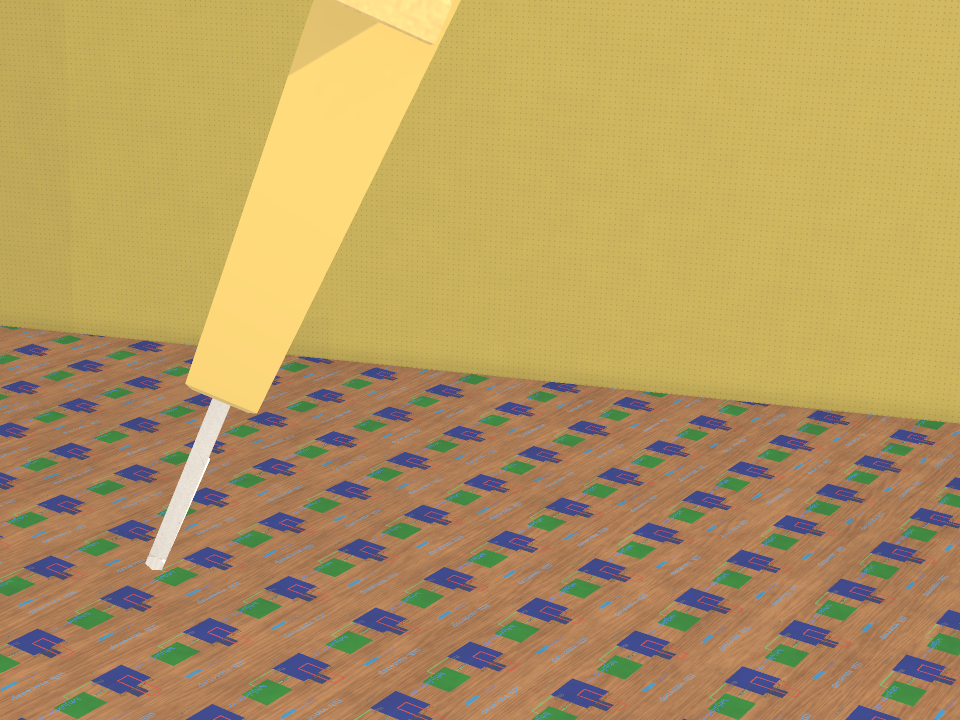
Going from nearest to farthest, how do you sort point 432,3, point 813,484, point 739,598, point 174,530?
point 432,3 → point 174,530 → point 739,598 → point 813,484

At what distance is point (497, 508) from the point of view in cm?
301.3

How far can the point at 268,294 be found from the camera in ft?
0.801

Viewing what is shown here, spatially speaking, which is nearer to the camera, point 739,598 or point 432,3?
point 432,3

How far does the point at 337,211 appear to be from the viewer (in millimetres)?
234

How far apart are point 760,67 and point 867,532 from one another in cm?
102.7

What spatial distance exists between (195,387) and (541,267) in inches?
132.87

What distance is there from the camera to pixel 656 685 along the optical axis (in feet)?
7.895

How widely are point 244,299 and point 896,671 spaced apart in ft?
7.762

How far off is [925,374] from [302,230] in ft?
11.119

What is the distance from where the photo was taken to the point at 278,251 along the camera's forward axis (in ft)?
0.786

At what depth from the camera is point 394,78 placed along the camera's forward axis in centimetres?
22.1

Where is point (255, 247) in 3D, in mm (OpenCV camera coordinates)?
(-33, -17, 240)

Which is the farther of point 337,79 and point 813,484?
point 813,484

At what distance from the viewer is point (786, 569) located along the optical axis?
279.0cm

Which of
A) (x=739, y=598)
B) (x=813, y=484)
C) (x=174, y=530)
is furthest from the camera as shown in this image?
(x=813, y=484)

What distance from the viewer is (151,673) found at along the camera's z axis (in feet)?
7.908

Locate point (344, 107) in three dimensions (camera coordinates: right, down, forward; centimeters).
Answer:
(-1.9, -3.5, 22.4)

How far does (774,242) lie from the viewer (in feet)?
11.389

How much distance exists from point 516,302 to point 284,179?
135.09 inches

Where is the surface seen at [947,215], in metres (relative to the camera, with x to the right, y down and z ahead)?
(0.978, -0.302, 3.364)
